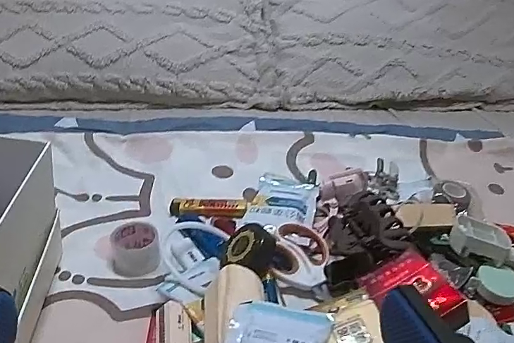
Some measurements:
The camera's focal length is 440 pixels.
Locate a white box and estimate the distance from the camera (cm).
(17,239), 28 cm
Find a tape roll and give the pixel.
(135,248)
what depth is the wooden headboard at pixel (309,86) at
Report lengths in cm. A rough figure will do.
Not in this picture.
